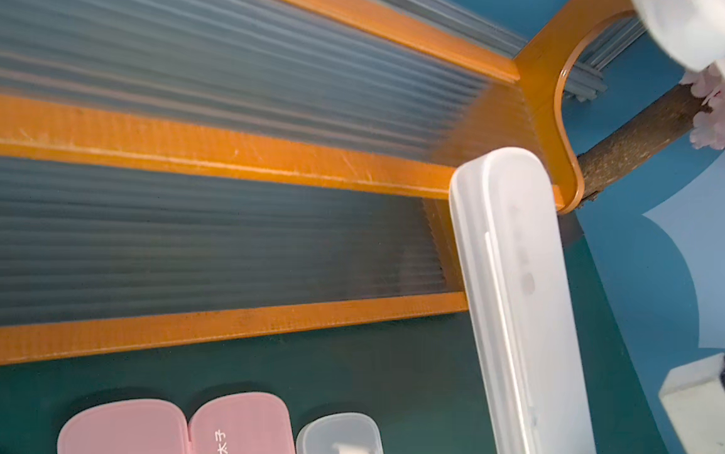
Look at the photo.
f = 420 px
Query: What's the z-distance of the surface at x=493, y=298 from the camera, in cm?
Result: The camera is separated from the surface at x=493, y=298 by 18 centimetres.
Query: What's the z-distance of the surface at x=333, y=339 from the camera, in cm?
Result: The camera is separated from the surface at x=333, y=339 by 37 centimetres.
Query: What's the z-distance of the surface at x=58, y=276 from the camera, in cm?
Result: The camera is separated from the surface at x=58, y=276 by 28 centimetres.
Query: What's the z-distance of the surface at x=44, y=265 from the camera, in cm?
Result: The camera is separated from the surface at x=44, y=265 by 28 centimetres.
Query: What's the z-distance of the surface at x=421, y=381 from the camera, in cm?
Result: The camera is separated from the surface at x=421, y=381 by 41 centimetres.
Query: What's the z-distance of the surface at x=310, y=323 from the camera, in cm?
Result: The camera is separated from the surface at x=310, y=323 by 35 centimetres.
